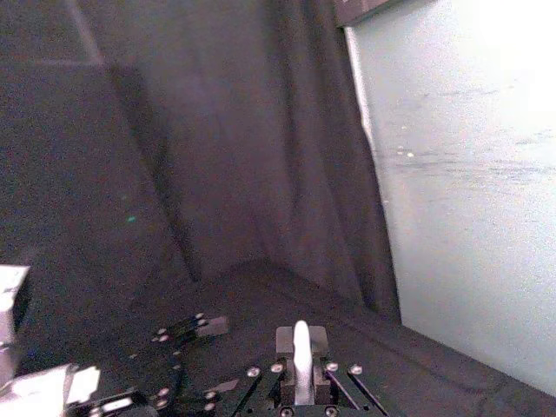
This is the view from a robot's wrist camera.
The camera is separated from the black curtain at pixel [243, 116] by 30.4 inches.
